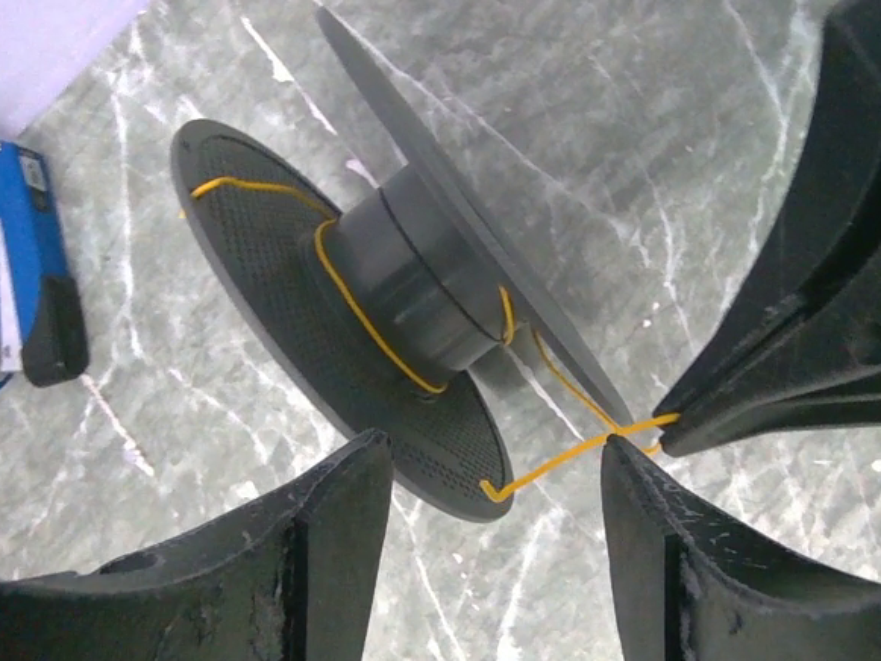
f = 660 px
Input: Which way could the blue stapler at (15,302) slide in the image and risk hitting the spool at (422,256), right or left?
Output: Right.
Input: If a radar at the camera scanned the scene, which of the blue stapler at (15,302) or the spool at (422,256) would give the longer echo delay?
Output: The blue stapler.
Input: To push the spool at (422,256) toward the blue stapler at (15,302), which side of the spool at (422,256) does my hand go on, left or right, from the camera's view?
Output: Right.
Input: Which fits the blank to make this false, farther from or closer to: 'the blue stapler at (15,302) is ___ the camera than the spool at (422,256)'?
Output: Closer to.
